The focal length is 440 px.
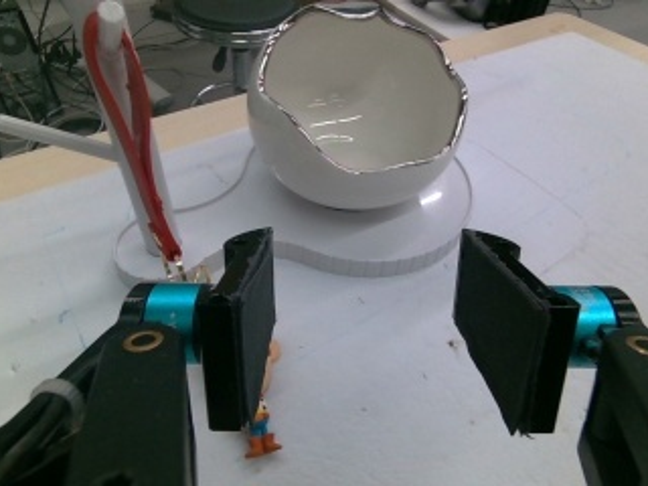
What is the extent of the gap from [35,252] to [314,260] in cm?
17.5

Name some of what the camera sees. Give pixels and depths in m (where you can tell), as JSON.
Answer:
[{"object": "post", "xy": [156, 207], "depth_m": 0.201}, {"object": "red cord", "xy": [136, 152]}, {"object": "bowl", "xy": [361, 112], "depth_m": 0.322}]

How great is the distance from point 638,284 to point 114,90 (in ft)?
1.066

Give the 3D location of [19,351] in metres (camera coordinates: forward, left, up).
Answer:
(0.228, 0.159, -0.057)

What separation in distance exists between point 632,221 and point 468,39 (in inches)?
14.05

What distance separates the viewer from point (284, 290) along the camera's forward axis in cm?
26.5

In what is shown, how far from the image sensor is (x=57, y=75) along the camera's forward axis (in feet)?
5.594

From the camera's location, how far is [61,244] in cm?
27.8

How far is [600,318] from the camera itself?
0.076 m

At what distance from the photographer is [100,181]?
32.1cm

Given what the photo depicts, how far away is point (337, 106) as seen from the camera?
320mm

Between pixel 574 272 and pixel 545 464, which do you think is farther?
pixel 574 272

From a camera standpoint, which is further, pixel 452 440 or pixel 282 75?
pixel 282 75

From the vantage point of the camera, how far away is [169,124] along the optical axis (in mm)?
402

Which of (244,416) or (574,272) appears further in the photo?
(574,272)

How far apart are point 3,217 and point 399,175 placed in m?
0.261

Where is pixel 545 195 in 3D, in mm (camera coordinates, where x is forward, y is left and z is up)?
(345, -175, 38)

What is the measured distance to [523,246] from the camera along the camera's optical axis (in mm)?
305
